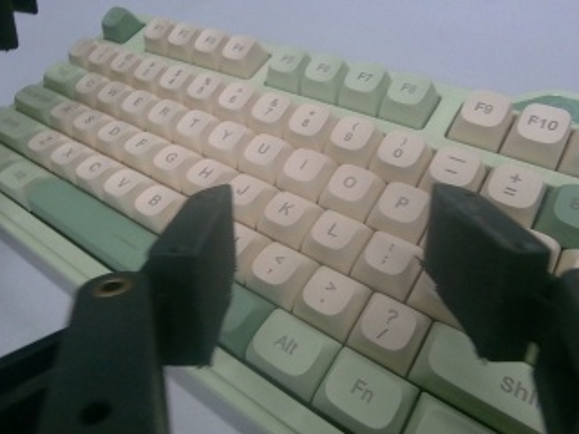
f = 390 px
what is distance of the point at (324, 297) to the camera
4.4 in
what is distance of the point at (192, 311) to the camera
2.8 in
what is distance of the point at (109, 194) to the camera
6.0 in
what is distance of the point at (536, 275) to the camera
2.6 in
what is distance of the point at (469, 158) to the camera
4.9 in
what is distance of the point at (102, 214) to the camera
5.9 in
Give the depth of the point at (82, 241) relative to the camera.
5.8 in
